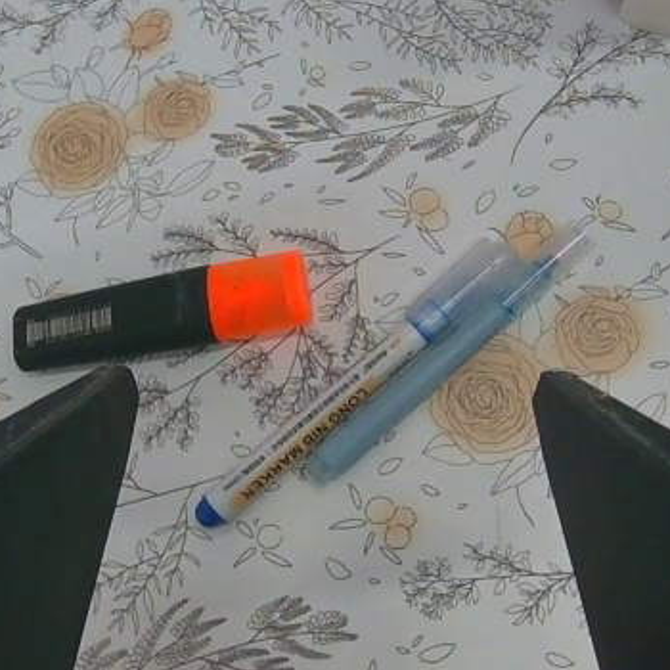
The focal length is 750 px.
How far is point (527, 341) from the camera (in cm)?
24.9
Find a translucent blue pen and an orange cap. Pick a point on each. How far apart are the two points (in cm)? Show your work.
Translucent blue pen: at (515, 288), depth ≈ 24.6 cm
Orange cap: at (261, 293), depth ≈ 24.9 cm
Gap in the image plane ≈ 8.4 cm
Depth gap = 24.9 − 24.6 = 0.3 cm
Total distance = √(gap in the image plane² + depth gap²) = √(8.4² + 0.3²) = 8.4 cm
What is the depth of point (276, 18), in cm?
29.7
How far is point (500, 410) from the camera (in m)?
0.244
